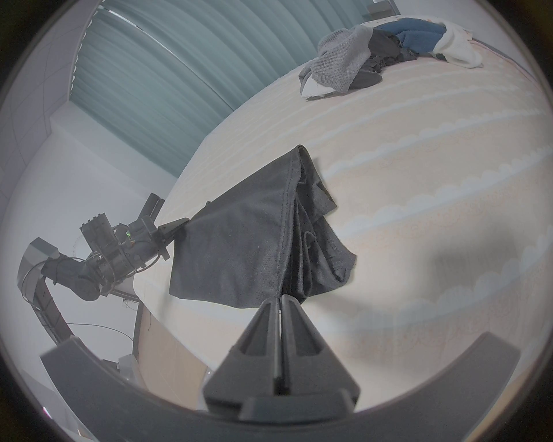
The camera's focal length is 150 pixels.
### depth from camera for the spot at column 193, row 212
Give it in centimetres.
38.2

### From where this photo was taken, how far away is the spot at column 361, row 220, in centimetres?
11.9

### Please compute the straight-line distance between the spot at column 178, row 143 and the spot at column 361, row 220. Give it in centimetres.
235.6

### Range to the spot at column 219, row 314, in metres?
0.161

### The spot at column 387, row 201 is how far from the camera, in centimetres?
11.0

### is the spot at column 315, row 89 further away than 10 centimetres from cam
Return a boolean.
true

